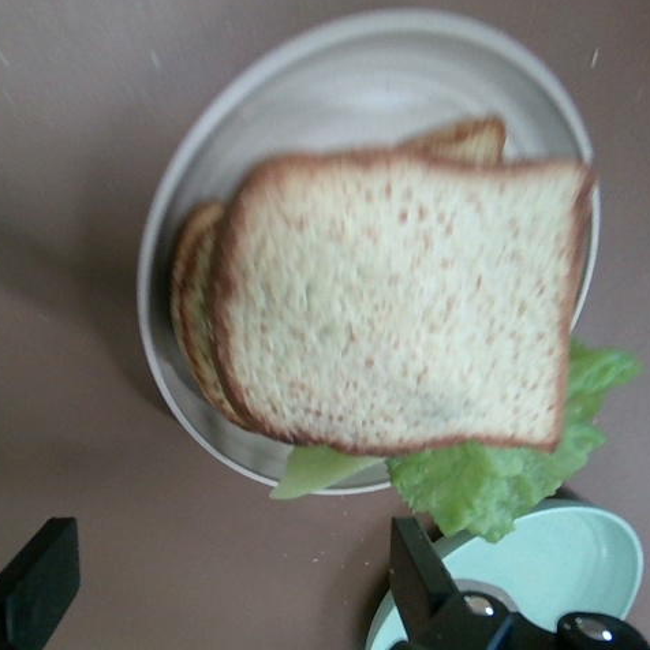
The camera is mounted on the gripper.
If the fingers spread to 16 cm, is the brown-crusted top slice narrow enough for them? Yep
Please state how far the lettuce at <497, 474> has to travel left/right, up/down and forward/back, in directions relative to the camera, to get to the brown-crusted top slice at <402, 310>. 4.3 cm to the left; 5.6 cm up; 3.7 cm back
